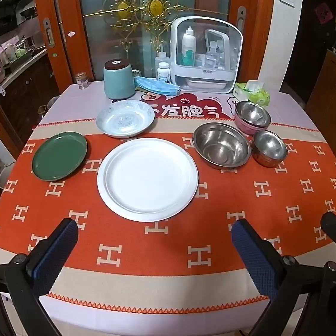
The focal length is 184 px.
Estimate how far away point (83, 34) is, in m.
0.58
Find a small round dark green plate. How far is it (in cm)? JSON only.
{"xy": [60, 156], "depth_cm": 47.4}
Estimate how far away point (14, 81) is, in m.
1.05
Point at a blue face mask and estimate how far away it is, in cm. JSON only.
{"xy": [156, 86], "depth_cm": 63.7}
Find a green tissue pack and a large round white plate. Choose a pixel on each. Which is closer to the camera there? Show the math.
Green tissue pack: pixel (252, 92), depth ≈ 58.7 cm
Large round white plate: pixel (148, 180), depth ≈ 42.1 cm
Comparison: 42.1 < 58.7
Closer to the camera: large round white plate
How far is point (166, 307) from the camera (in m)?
0.26
